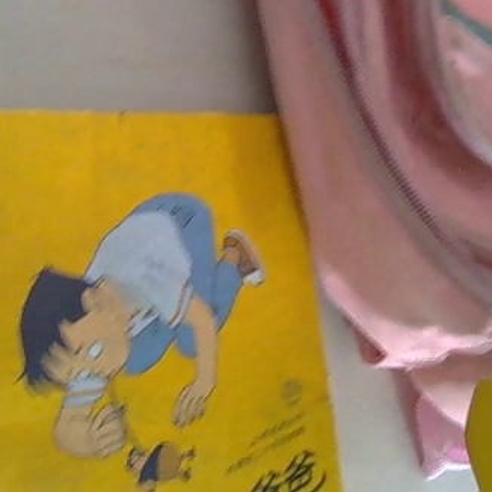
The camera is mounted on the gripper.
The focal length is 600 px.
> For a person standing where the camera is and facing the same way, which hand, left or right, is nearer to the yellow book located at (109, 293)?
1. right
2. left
2. left
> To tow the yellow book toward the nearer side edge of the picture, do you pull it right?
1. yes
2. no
2. no
